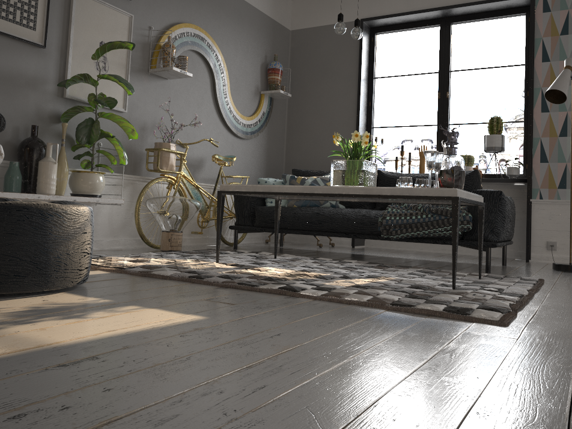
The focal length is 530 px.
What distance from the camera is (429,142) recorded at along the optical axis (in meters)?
36.5

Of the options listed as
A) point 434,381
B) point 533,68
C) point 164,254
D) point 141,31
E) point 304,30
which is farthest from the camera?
point 304,30

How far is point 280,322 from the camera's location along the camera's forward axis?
1.71 metres

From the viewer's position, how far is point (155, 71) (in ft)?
14.5

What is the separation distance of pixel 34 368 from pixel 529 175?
4930mm

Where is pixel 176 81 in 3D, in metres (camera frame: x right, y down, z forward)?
(-0.99, -1.21, 4.75)

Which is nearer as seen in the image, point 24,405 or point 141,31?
point 24,405

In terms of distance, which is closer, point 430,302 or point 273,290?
point 430,302

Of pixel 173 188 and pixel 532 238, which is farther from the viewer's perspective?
pixel 532 238

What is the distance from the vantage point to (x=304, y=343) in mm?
1454

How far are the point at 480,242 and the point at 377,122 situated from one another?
36347 millimetres

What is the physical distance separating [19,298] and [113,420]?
47.7 inches

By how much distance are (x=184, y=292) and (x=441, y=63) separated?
4575 millimetres

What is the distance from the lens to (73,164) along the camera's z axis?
12.6 feet

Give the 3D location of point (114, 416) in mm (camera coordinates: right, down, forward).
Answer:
(-279, 328, 890)

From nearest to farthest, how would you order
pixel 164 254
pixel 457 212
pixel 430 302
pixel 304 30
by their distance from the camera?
pixel 430 302 < pixel 457 212 < pixel 164 254 < pixel 304 30

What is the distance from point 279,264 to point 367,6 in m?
3.82

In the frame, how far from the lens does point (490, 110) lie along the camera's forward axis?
3456cm

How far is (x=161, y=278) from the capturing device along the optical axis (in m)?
2.60

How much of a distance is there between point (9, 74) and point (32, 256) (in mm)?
2007

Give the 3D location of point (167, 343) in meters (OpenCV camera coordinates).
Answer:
(-0.30, 0.33, 1.38)

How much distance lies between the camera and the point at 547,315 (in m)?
2.11

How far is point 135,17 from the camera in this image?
4280 mm
